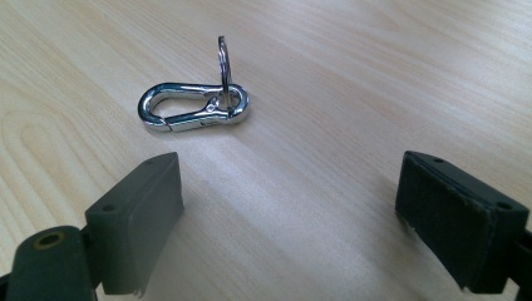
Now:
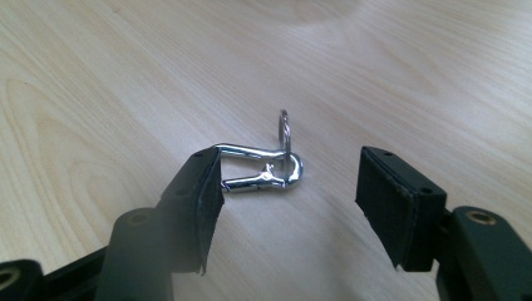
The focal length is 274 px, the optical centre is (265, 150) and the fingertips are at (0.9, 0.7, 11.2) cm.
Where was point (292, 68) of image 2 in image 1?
[246, 11]
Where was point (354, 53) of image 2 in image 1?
out of view
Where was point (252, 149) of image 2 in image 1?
[196, 87]
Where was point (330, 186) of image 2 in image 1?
[281, 120]
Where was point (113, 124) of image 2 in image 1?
[53, 74]
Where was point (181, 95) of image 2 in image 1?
[127, 43]
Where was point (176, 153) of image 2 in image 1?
[118, 97]
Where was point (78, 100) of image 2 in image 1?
[14, 53]
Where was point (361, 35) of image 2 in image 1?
out of view
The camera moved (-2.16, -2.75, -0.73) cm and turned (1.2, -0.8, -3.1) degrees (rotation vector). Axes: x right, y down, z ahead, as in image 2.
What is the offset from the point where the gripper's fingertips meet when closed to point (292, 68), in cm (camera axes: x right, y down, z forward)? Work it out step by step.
Match in image 1: (246, 11)
Lens distortion: small
Without the rotation = (246, 11) rotated by (-1.2, 0.8, 3.1) degrees = (257, 18)
Disparity in y = 18 - 68 = -50 px
Pixels from centre = 18 - 150 = -132 px
Depth = (focal length * move down - pixels from centre * move ahead) / disparity = (274 * (-2.75) - (-132) * (-0.73)) / (-50) = (-753.5 - 96.36) / (-50) = -849.86 / (-50) = 17.0 cm
Right of the camera = (x - centre x) * depth / focal length = (292 - 265) * 17.0 / 274 = 1.7 cm
Down from the camera = (y - centre y) * depth / focal length = (68 - 150) * 17.0 / 274 = -5.1 cm
Offset = (right, down, depth) - fingertips = (1.7, -5.1, 17.0) - (0.9, 0.7, 11.2) = (0.8, -5.8, 5.8) cm
If I closed now, would that point be between the fingertips? no
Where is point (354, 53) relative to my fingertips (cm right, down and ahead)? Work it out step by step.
Match in image 1: out of view, so can't triangulate
Depth by eye ≈ 17.6 cm
Right of the camera = (x - centre x) * depth / focal length = (354 - 265) * 17.6 / 274 = 5.7 cm
Down from the camera = (y - centre y) * depth / focal length = (53 - 150) * 17.6 / 274 = -6.2 cm
Offset = (right, down, depth) - fingertips = (5.7, -6.2, 17.6) - (0.9, 0.7, 11.2) = (4.8, -6.9, 6.4) cm
If I closed now, would that point be between the fingertips? no
